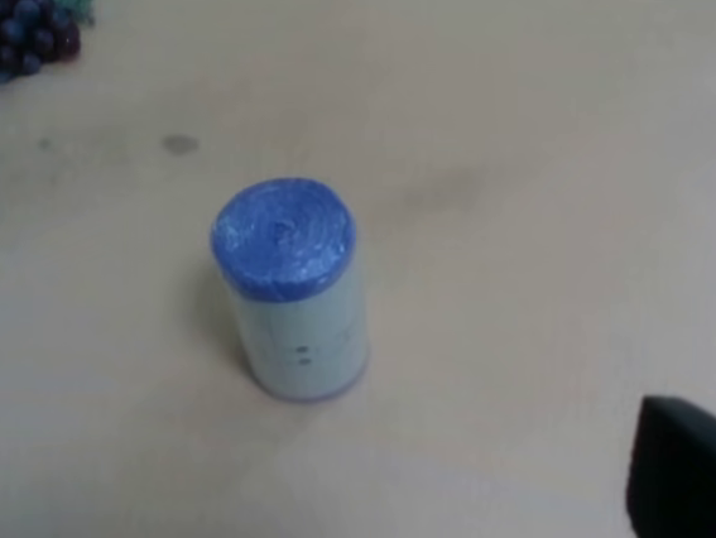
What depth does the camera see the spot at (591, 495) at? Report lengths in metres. 0.378 metres
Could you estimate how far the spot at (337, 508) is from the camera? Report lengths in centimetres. 37.9 centimetres
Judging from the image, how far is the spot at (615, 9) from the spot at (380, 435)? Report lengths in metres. 0.390 metres
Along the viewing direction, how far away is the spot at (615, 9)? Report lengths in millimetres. 597 millimetres
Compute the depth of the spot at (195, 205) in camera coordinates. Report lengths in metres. 0.499 metres
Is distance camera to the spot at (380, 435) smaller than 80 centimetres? Yes
